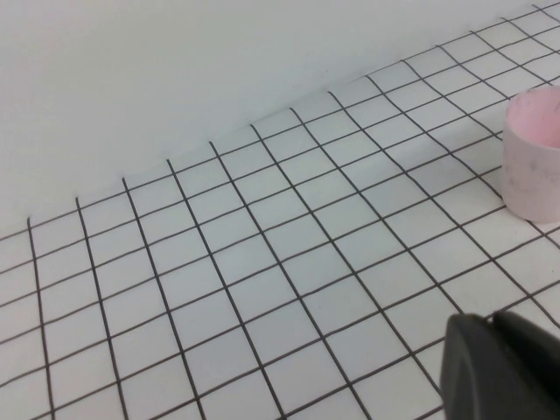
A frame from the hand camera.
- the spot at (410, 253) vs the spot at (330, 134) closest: spot at (410, 253)
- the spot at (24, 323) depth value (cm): 48.0
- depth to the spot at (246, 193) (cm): 56.2
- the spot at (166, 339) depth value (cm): 44.6
